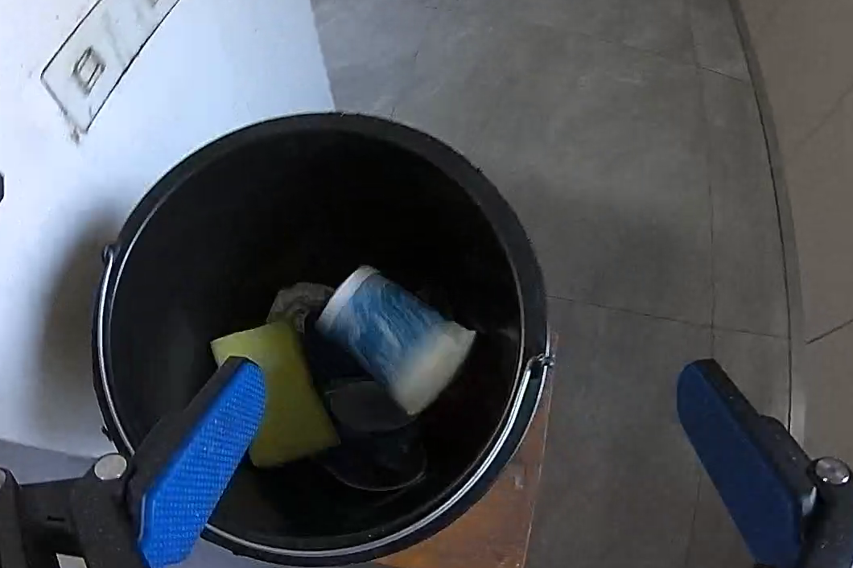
Side to side, the width of the blue-and-white paper cup @ (393, 335) is about 0.057 m.
In the depth comparison of the yellow sponge @ (286, 388) and the black bucket @ (319, 127), the closer one is the black bucket.
The length of the blue-and-white paper cup @ (393, 335) is about 0.093 m.
Between the blue-and-white paper cup @ (393, 335) and the wooden board @ (496, 526), the nearer to the camera turns out to be the blue-and-white paper cup.
The real-world distance between the wooden board @ (496, 526) and the blue-and-white paper cup @ (393, 335) is approximately 0.217 m.
